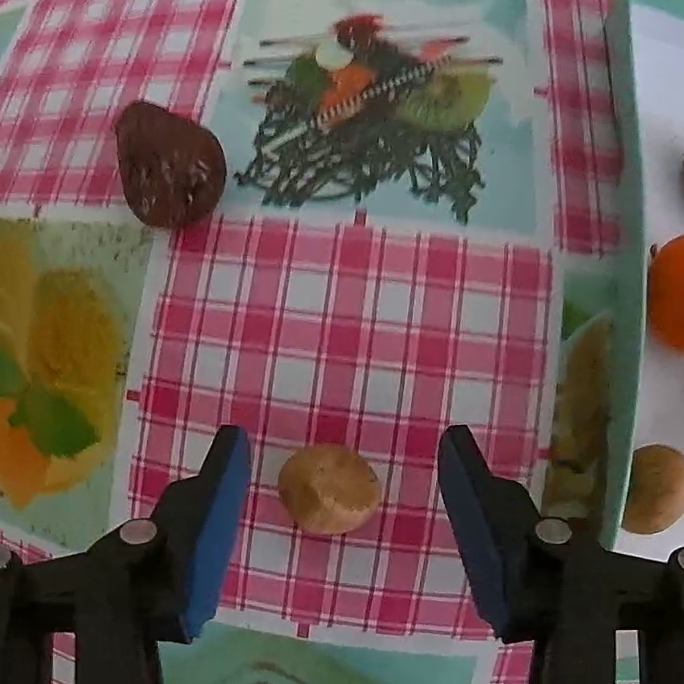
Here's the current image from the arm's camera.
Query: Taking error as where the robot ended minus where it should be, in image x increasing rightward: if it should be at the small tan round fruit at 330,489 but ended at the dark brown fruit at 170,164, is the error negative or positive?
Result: Negative.
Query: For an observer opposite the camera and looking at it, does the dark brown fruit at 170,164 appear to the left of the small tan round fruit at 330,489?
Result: No.
